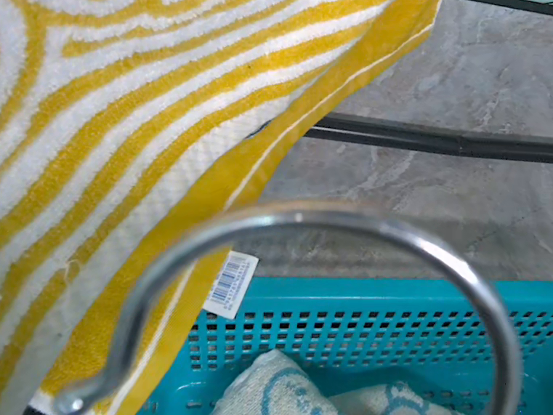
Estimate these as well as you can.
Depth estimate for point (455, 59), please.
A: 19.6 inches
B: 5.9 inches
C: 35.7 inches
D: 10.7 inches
A
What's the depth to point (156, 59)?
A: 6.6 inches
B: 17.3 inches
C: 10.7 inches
A
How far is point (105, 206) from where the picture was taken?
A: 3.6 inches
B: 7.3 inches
B
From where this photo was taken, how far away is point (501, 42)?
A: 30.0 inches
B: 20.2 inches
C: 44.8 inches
B
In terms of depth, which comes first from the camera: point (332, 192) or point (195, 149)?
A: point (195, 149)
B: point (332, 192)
A
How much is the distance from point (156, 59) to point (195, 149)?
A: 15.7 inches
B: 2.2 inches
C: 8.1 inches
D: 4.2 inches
B
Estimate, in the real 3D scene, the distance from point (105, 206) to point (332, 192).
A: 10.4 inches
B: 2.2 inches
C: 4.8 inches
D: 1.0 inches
A
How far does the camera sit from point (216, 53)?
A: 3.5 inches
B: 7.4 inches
B
